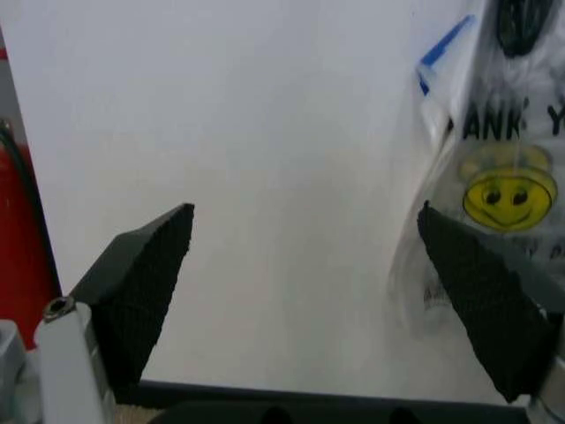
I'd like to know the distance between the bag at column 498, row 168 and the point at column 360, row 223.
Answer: approx. 19.7 cm
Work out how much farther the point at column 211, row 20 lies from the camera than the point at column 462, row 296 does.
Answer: approx. 32.9 cm
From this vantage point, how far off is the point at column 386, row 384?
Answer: approx. 53.0 cm
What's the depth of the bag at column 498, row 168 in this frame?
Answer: approx. 40.1 cm
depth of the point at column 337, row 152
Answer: approx. 44.7 cm
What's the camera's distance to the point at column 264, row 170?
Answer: approx. 46.6 cm
